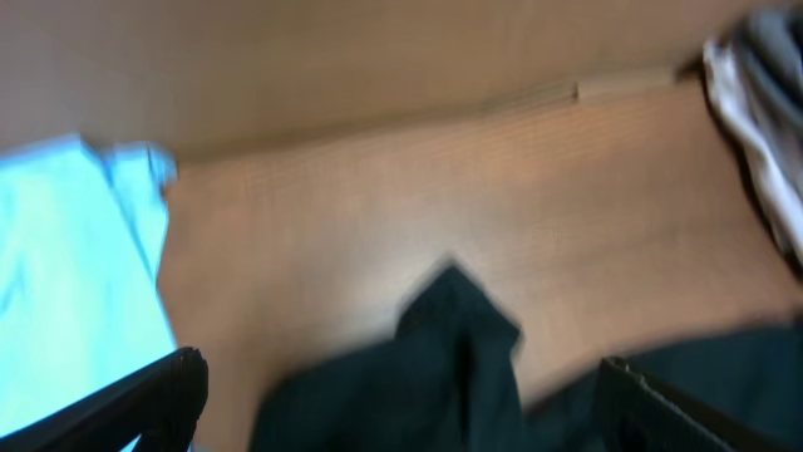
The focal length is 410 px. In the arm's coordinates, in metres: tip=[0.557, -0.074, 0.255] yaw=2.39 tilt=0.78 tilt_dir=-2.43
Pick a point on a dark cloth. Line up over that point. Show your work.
Dark cloth: at (419, 394)
Going straight down, the gripper lands at: (366, 364)
Error right in the image ≈ 0.042 m
Error up in the image ≈ -0.022 m
Image right, in the arm's axes = (cos(yaw), sin(yaw)) = (cos(2.39), sin(2.39)) = (-0.731, 0.683)
Image up, in the arm's axes = (-sin(yaw), cos(yaw)) = (-0.683, -0.731)
Move = error right * image right + error up * image up = 0.042 * (-0.731, 0.683) + (-0.022) * (-0.683, -0.731) = (-0.016, 0.045) m
Goal = tip + move = (0.557, -0.074) + (-0.016, 0.045) = (0.541, -0.029) m
Distance to move = sqrt((-0.016)^2 + 0.045^2) = 0.048 m
Lined up before moving (within 0.02 m)? 0.048 >= 0.02, so no
